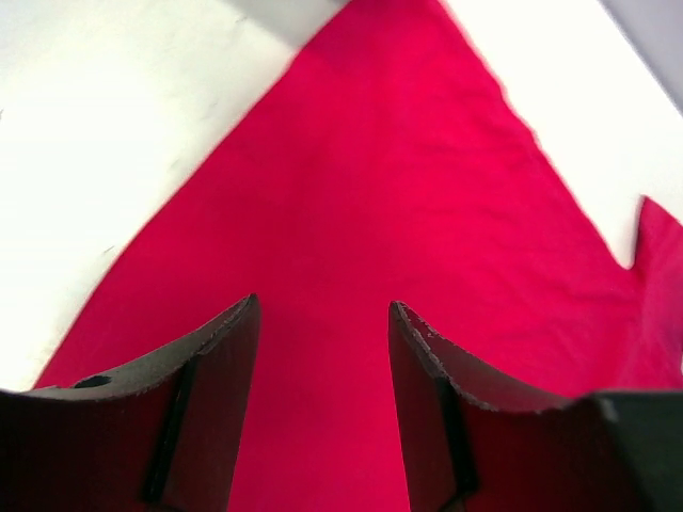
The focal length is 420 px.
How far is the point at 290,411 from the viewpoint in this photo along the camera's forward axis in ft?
0.942

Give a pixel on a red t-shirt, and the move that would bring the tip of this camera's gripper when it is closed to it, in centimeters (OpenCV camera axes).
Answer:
[406,192], offset (5.7, -6.9, 17.5)

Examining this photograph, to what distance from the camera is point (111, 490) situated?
0.201 feet

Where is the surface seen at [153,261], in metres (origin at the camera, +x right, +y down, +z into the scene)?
(-0.108, 0.002, 0.240)

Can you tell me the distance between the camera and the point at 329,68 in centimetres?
28.6

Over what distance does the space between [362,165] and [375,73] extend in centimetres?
6.9

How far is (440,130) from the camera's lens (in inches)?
13.29

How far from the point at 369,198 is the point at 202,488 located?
0.243m

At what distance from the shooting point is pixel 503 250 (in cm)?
37.9

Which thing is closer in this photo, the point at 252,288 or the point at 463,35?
the point at 252,288

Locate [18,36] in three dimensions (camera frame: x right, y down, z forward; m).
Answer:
(-0.160, -0.110, 0.206)

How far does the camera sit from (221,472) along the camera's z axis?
0.105 meters

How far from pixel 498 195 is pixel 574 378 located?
0.731ft

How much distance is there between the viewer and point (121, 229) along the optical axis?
0.762ft

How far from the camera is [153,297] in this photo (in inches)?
9.50

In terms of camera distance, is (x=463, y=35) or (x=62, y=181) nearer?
(x=62, y=181)

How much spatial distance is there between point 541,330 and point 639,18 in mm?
348

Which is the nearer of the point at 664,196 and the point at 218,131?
the point at 218,131
